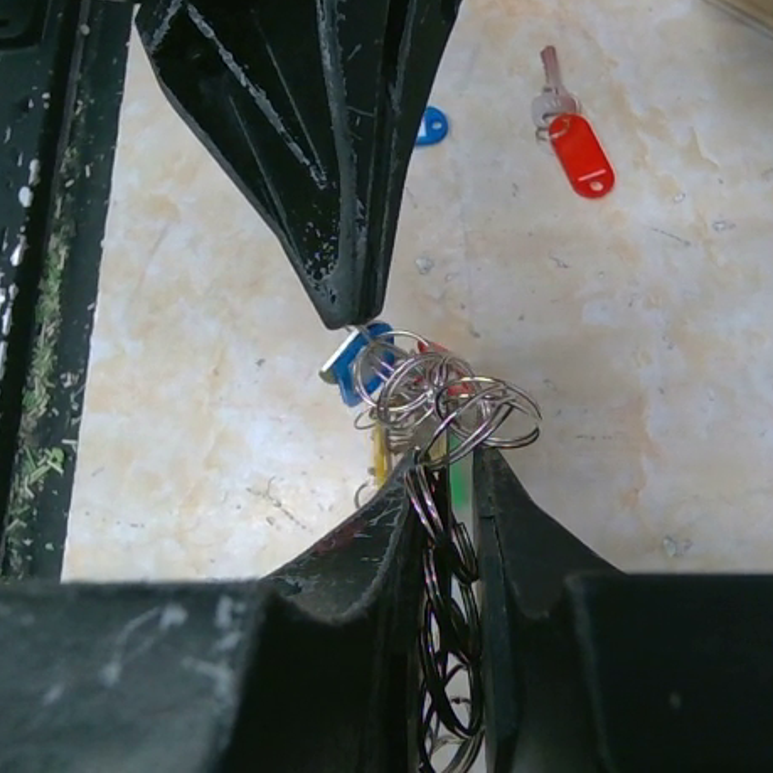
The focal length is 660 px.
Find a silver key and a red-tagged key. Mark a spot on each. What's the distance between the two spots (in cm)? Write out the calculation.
Silver key: at (554, 100), depth ~ 34.2 cm
Red-tagged key: at (588, 170), depth ~ 32.8 cm
Gap across the image ~ 4.4 cm
Depth gap = 34.2 - 32.8 = 1.4 cm
Distance = sqrt(gap across the image**2 + depth gap**2) = sqrt(4.4**2 + 1.4**2) = 4.6 cm
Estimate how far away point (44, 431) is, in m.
0.32
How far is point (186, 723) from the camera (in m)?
0.03
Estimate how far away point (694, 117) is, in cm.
33.7
